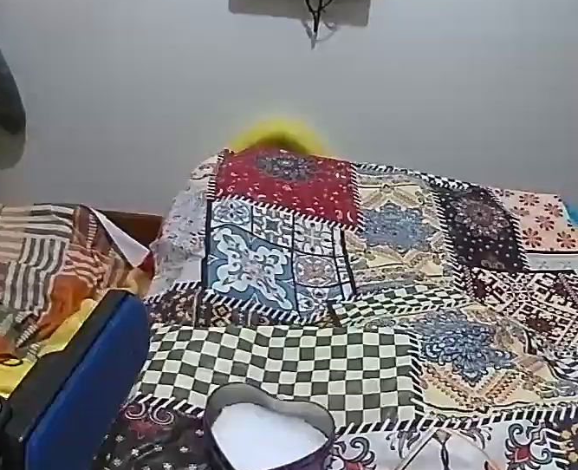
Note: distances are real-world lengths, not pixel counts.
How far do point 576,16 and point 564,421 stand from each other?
1.488m

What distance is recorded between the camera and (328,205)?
86.3 cm

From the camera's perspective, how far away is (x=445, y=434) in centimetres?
39.1

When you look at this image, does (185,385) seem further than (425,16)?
No

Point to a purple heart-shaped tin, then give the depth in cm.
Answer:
[271, 440], 38.8 cm

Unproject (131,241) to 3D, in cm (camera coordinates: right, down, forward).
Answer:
(-32.0, 2.0, 105.0)

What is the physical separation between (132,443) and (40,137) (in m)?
1.507

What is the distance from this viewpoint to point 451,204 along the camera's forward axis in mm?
895

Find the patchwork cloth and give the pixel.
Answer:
(440, 349)

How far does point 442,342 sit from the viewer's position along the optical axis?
1.607 ft

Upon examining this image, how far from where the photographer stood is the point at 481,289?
0.766 m

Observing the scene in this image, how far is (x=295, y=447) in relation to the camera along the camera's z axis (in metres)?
0.384

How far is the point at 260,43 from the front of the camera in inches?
58.80

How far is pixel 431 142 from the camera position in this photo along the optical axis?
1611mm

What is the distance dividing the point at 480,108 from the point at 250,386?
1.397 metres

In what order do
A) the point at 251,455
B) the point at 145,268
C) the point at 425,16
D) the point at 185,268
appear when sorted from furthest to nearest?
the point at 425,16 → the point at 145,268 → the point at 185,268 → the point at 251,455

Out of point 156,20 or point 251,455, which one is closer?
point 251,455

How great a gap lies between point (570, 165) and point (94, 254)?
1.505 metres

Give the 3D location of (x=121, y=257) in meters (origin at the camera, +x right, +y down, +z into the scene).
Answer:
(-0.339, 0.054, 1.047)
